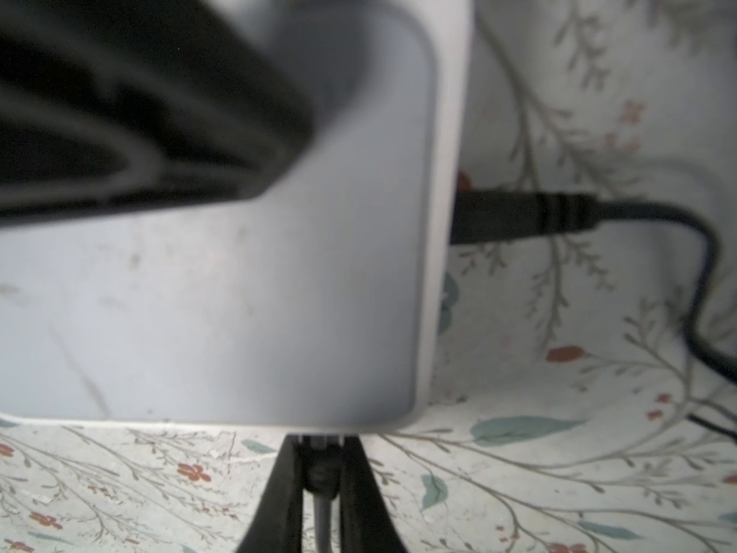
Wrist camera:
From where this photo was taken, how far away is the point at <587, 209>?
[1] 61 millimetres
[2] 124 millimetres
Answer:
1
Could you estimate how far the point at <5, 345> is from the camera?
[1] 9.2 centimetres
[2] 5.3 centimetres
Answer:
2
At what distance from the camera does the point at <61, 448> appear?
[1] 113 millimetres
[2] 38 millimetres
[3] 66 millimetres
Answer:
1
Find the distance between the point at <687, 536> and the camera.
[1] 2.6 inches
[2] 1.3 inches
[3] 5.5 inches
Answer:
3
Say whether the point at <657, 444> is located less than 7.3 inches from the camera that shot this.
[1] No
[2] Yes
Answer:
2
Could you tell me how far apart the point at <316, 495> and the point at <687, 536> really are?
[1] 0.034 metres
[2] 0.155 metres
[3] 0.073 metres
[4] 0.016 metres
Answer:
2
